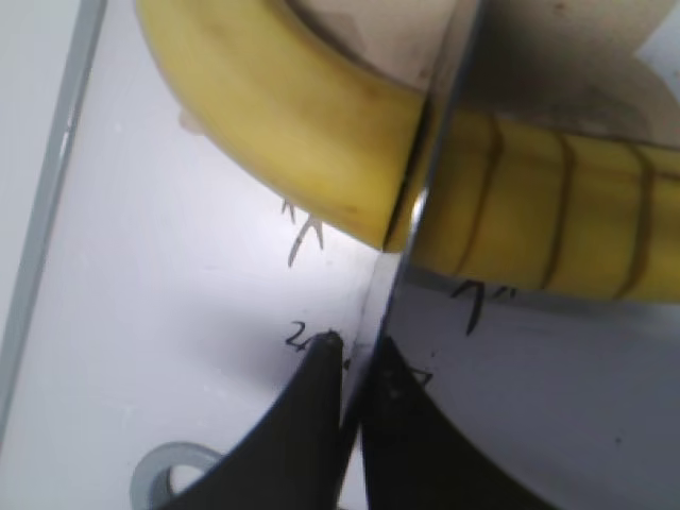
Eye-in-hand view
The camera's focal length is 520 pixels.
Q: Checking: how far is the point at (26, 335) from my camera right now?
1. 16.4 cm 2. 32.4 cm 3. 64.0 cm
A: 1
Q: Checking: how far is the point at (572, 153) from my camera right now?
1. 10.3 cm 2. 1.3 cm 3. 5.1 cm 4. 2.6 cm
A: 1
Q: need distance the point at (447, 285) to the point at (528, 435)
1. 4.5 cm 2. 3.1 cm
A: 1
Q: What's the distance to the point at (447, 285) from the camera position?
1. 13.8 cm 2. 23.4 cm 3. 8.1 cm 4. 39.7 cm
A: 1
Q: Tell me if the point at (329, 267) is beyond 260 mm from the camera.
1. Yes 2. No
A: 2
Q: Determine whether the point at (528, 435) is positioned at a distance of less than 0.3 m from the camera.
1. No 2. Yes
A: 2
